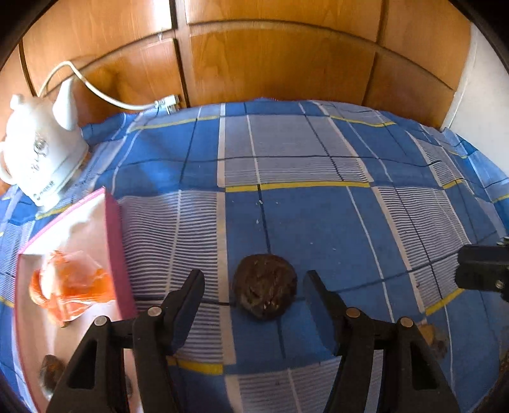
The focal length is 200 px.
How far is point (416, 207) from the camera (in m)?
0.18
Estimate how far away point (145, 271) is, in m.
0.13
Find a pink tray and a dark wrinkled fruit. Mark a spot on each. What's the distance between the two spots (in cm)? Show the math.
Pink tray: pixel (116, 251), depth ≈ 12.8 cm
Dark wrinkled fruit: pixel (265, 286), depth ≈ 11.7 cm
Difference in the image plane ≈ 11.8 cm
Depth difference = 12.8 − 11.7 = 1.1 cm
Straight-line distance = √(difference in the image plane² + depth difference²) = √(11.8² + 1.1²) = 11.9 cm
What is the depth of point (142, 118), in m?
0.29
